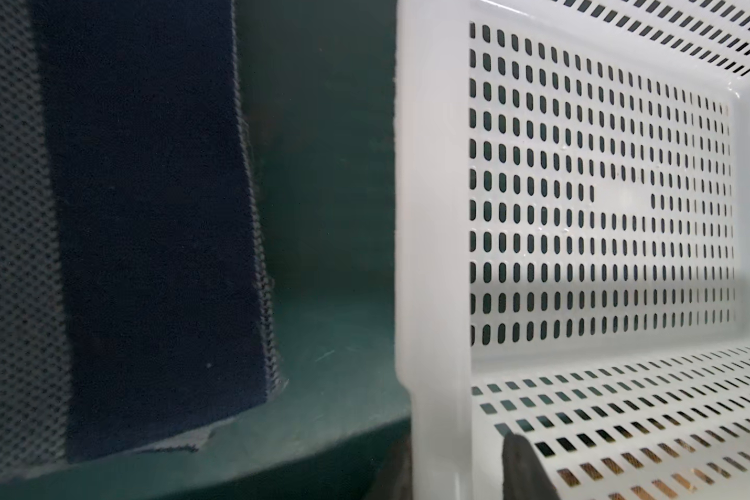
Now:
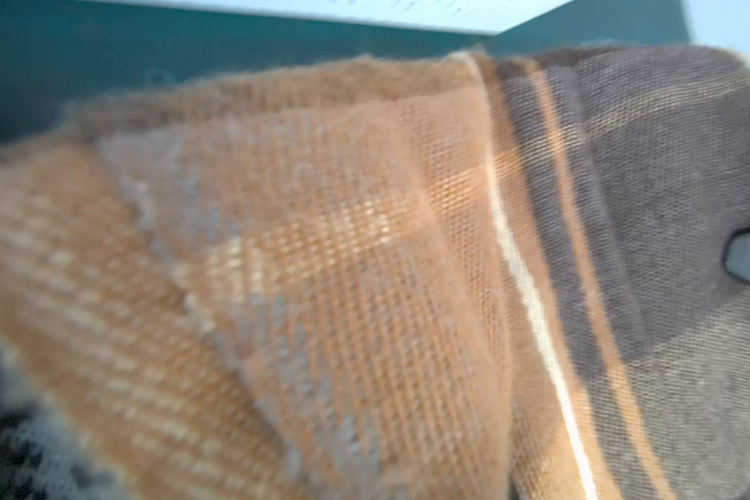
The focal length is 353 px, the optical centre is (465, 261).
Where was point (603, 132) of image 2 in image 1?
out of view
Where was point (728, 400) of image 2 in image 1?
out of view
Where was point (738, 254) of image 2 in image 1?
out of view
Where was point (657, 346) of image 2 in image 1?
out of view
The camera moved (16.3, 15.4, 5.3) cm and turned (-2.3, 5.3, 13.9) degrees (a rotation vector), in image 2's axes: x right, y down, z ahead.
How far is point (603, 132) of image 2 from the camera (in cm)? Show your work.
In image 1: out of view, so can't triangulate
Depth ≈ 12.6 cm
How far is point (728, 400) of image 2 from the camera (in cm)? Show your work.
In image 1: out of view, so can't triangulate
Depth ≈ 14.8 cm
